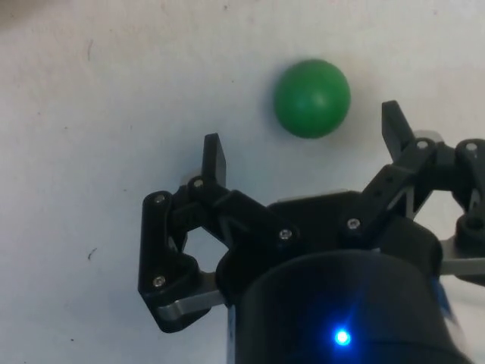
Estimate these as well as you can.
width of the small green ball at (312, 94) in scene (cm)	4
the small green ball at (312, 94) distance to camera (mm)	246
